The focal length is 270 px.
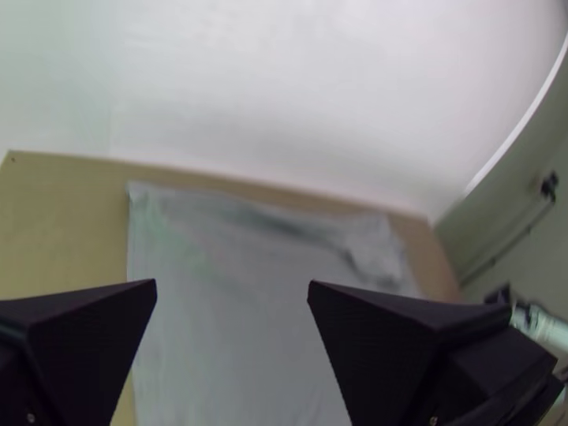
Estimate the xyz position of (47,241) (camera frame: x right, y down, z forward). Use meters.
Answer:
(-0.322, 0.039, 0.271)

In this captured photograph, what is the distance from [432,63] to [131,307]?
0.667 meters

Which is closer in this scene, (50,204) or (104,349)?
(104,349)

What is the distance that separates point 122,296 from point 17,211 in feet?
1.298

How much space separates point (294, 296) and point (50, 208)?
0.414m

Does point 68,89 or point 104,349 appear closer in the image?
point 104,349

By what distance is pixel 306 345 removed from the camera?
0.381 metres

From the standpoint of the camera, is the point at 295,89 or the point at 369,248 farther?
the point at 369,248

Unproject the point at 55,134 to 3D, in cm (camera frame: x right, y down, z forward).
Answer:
(-40.0, -14.7, 34.6)

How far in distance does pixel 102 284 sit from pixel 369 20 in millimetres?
595

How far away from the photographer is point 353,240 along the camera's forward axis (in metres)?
0.604

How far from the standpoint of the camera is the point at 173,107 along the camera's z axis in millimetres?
411

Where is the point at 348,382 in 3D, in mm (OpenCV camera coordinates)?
(24, 55, 76)

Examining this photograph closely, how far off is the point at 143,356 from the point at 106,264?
5.36 inches

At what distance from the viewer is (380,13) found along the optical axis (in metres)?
0.370

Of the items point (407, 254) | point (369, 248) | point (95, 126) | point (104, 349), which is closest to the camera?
point (104, 349)

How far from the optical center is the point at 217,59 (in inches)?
14.70

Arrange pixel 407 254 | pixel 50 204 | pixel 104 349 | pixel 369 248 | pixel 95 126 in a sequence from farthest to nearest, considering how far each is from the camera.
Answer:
pixel 407 254, pixel 369 248, pixel 95 126, pixel 50 204, pixel 104 349

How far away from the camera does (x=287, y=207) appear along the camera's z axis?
561 mm

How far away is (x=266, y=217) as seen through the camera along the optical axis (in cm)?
51.1

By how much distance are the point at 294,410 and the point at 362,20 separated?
24.44 inches

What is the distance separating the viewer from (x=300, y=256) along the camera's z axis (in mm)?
492

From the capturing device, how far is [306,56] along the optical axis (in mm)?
414
